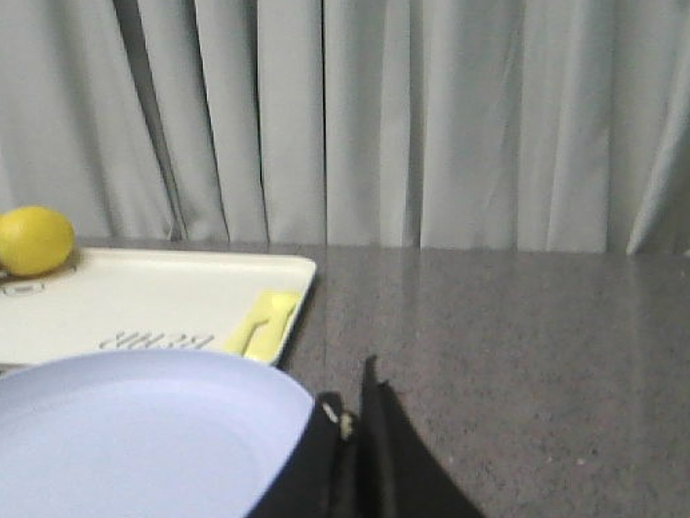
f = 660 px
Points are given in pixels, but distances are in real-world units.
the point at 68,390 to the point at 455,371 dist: 26 cm
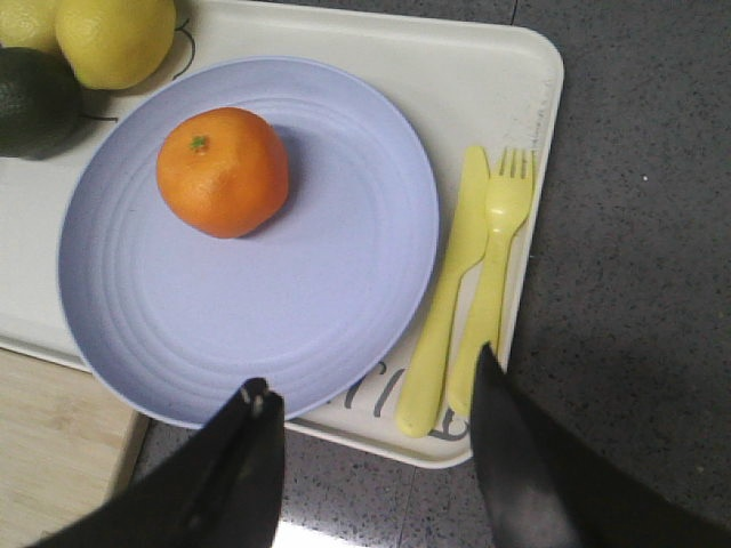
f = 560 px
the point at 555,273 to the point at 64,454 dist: 29 cm
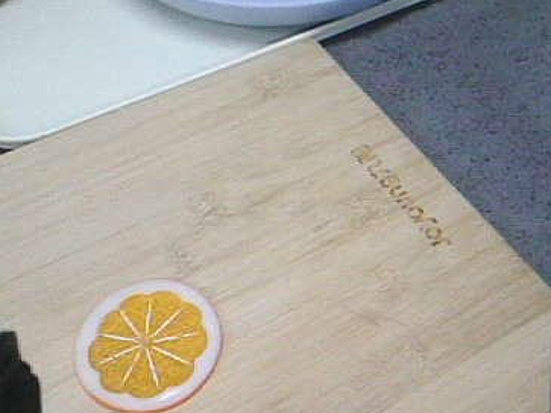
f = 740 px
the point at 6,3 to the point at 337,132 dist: 23 cm
